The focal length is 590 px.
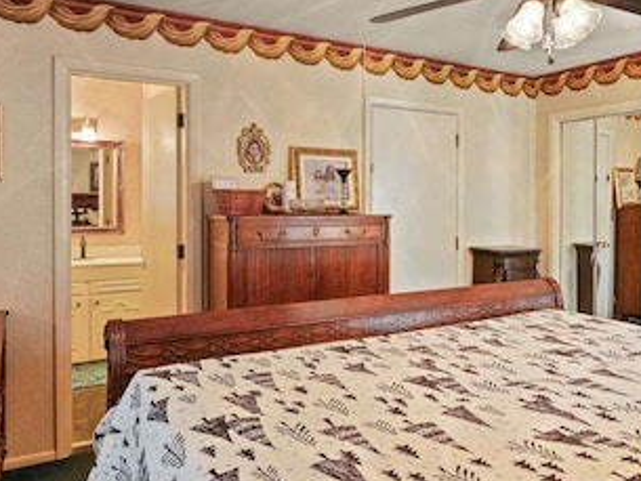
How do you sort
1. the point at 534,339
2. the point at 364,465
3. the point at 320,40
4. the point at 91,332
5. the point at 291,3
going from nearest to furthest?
1. the point at 364,465
2. the point at 534,339
3. the point at 291,3
4. the point at 320,40
5. the point at 91,332

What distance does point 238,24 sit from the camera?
3796 mm

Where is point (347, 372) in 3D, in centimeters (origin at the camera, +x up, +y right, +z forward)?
(-45, 11, 211)

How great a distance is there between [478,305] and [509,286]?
290 millimetres

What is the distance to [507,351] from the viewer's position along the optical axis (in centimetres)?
231

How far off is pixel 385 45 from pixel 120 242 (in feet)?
9.84

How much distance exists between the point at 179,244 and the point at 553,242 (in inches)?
120

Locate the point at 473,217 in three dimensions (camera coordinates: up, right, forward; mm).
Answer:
(202, 1301, 4878)

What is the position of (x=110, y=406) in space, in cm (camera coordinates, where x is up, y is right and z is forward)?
(-57, -72, 226)

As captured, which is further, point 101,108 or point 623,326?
point 101,108

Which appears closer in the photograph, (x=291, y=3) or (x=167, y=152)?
(x=291, y=3)

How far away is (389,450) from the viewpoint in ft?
4.84

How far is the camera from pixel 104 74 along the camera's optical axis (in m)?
3.51

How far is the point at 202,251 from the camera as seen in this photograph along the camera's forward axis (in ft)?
12.6

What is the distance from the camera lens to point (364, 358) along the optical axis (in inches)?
89.8

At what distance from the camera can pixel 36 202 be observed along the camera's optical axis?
11.1 feet

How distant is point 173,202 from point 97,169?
1.87m

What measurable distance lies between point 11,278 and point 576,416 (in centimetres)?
291

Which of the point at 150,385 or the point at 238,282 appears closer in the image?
the point at 150,385

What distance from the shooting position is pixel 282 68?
13.1ft

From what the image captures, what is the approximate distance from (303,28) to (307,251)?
1.45m

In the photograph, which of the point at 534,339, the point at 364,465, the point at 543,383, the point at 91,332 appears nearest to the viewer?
the point at 364,465

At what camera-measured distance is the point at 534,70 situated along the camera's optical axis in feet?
15.5
